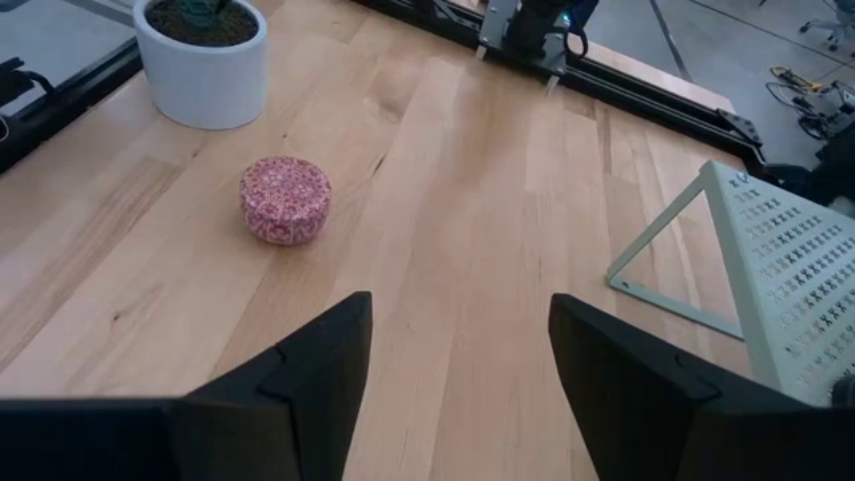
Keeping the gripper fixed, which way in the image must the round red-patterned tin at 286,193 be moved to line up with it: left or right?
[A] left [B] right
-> [B] right
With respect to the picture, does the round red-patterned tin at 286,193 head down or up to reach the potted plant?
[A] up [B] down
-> [A] up
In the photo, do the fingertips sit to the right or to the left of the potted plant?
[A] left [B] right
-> [B] right
